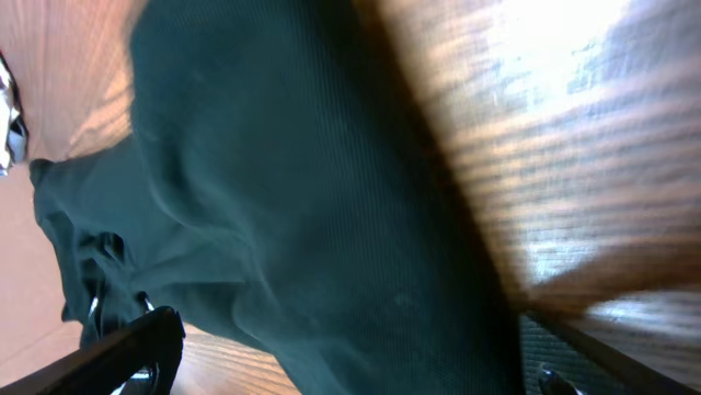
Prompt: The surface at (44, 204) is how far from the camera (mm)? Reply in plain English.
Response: It's 315 mm away.

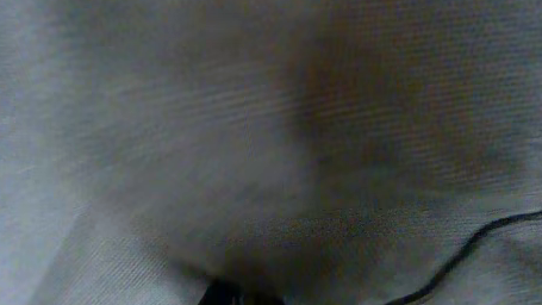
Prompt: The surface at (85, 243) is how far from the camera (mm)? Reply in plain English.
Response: It's 92 mm away.

